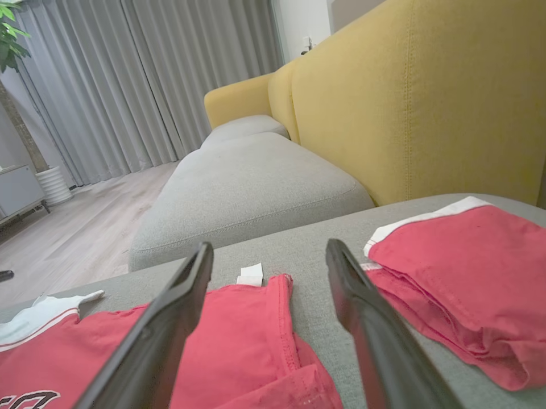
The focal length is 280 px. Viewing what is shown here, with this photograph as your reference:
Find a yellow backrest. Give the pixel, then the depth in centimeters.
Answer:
(413, 102), 48.7 centimeters

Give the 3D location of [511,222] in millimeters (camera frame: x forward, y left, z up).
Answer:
(261, -223, -17)

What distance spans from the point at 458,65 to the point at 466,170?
180mm

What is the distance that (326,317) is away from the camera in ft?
0.753

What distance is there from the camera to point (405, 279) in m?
0.229

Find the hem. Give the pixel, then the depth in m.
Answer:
(284,327), 0.196 m

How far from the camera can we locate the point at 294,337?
0.203m

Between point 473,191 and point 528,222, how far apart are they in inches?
12.11

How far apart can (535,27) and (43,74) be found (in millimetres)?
4286

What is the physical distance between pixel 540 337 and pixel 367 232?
0.664ft

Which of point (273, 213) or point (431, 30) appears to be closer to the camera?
point (431, 30)

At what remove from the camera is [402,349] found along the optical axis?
2.38 inches

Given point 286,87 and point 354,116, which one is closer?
point 354,116

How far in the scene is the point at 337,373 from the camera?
0.182 meters

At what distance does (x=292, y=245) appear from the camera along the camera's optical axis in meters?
0.363

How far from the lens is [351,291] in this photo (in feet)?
0.263

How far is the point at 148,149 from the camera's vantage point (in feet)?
11.748

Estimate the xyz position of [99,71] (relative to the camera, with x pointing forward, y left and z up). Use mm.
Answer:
(3242, 2000, 1536)
